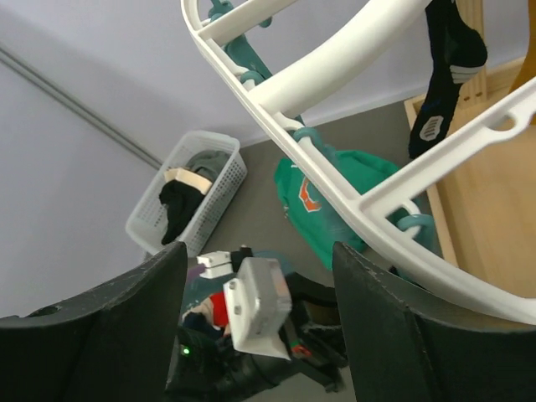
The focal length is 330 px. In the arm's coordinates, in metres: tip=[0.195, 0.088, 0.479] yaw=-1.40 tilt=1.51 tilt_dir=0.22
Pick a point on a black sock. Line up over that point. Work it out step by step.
Black sock: pixel (458, 50)
Going straight down, the gripper lands at: (431, 376)
Offset right in the image: about 0.163 m
Offset up in the image: about 0.327 m
Image right, in the arm's axes = (cos(yaw), sin(yaw)) = (cos(-1.40), sin(-1.40)) = (0.170, -0.985)
Image up, in the arm's axes = (-sin(yaw), cos(yaw)) = (0.985, 0.170)
Move = offset right * image right + offset up * image up = 0.163 * (0.170, -0.985) + 0.327 * (0.985, 0.170) = (0.350, -0.105) m
Target = tip + move = (0.195, 0.088) + (0.350, -0.105) = (0.545, -0.017) m
Length of the move = sqrt(0.350^2 + (-0.105)^2) = 0.365 m
Already lined up (within 0.02 m)? 0.365 >= 0.02, so no
